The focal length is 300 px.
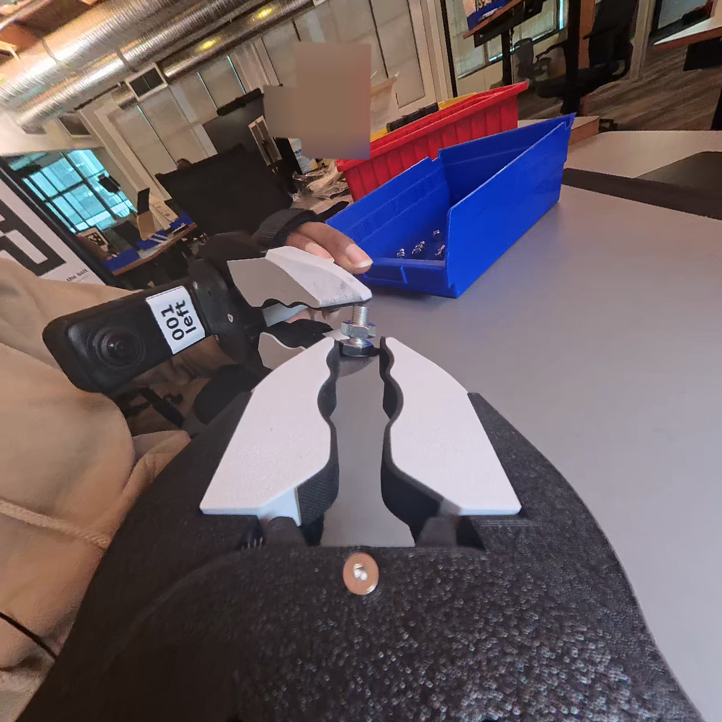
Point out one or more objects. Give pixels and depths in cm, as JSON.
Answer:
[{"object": "nut", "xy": [357, 331], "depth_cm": 13.0}, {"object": "red bin", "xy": [449, 129], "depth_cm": 65.4}, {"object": "grey worktop", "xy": [586, 351], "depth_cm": 23.6}, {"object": "blue bin", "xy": [488, 230], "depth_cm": 34.1}]

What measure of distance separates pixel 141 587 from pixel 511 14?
378.7cm

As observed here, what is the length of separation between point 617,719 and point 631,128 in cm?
411.6

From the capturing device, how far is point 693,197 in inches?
13.19

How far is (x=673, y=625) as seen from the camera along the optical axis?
4.84 inches

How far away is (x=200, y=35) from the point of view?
14.888ft

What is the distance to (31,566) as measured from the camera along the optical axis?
18.6cm

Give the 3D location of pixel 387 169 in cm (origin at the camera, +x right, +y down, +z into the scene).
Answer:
(6.1, -43.8, 69.2)

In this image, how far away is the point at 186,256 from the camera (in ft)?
12.400

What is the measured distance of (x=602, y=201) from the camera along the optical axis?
402 millimetres

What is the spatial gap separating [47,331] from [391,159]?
2.365ft

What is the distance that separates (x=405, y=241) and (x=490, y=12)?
3759mm

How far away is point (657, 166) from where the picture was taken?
42.0cm

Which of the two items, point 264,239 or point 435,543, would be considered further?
point 264,239

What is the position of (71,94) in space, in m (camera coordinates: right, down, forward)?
(-4.106, -3.770, 4.292)

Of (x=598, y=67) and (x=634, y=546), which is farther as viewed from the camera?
(x=598, y=67)

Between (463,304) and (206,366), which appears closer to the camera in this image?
(463,304)

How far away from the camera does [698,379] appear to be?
7.50 inches
